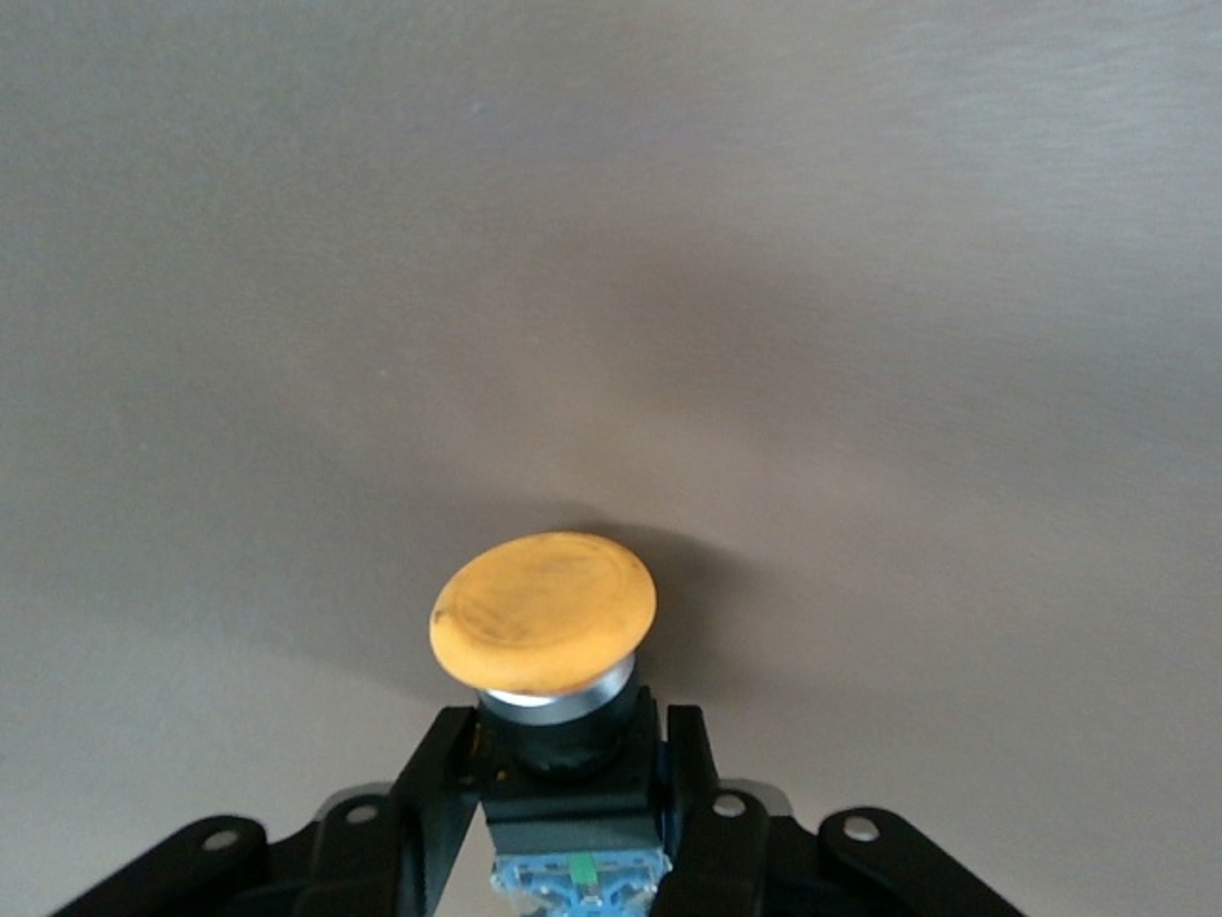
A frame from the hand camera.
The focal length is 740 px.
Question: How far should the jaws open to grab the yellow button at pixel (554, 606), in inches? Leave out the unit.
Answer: 1.4

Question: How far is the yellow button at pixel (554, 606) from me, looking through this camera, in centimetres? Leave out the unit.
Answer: 12.1

